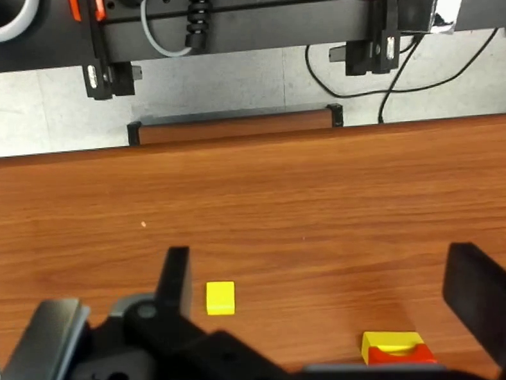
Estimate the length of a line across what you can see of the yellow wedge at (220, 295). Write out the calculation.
Physical size: about 3.8 cm
Endpoints: (220, 281), (220, 315)
Size in pixels = 315 - 281 = 34 px
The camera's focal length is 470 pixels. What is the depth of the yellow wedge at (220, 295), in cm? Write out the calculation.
Depth = focal length * physical size / size in pixels = 470 * 3.8 / 34 = 52.5 cm
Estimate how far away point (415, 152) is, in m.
0.480
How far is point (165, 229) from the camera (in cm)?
50.5
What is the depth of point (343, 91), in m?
1.190
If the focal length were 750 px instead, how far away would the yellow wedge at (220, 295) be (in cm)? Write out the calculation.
Depth = focal length * physical size / size in pixels = 750 * 3.8 / 34 = 83.8 cm
